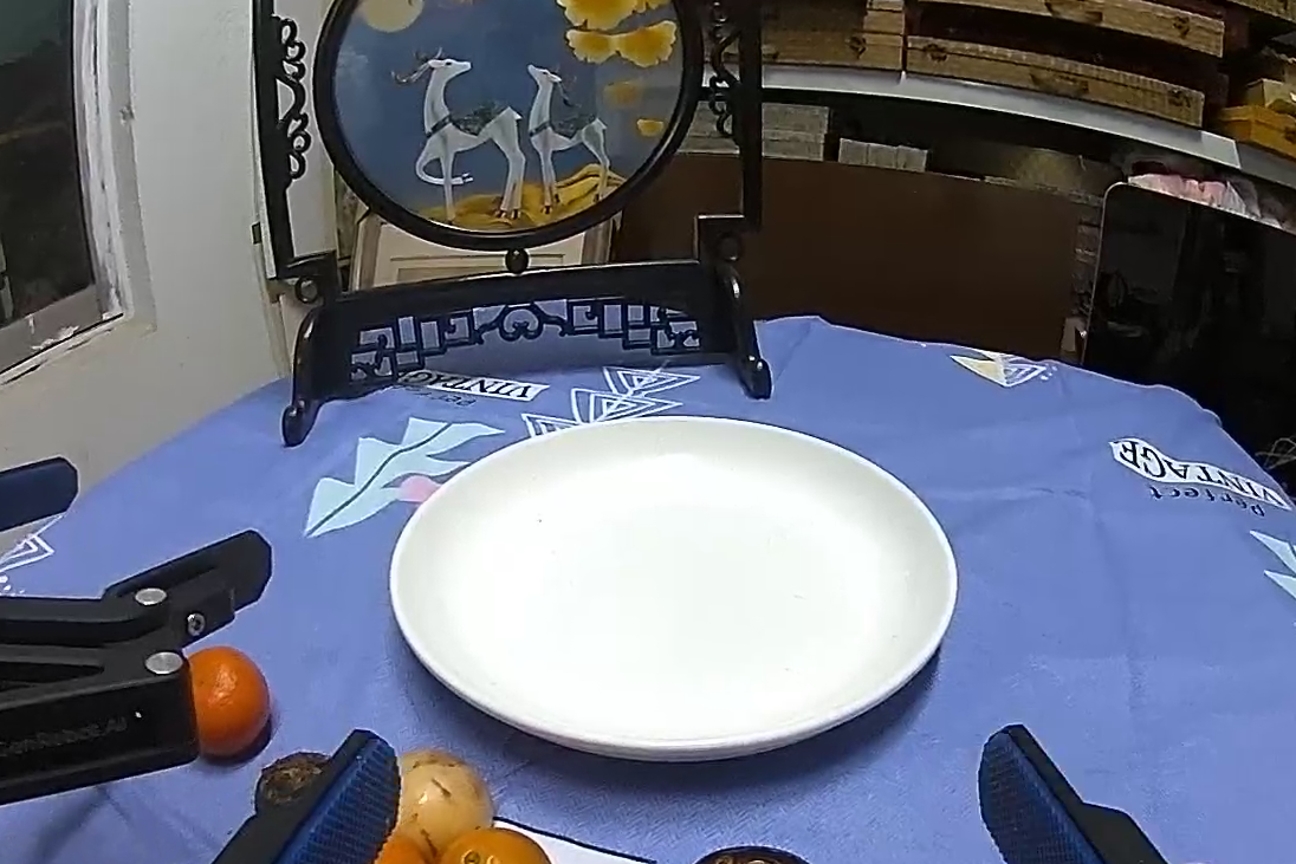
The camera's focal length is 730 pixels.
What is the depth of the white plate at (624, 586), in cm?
31.3
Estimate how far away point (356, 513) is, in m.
0.408
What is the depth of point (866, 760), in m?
0.258
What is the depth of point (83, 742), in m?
0.086
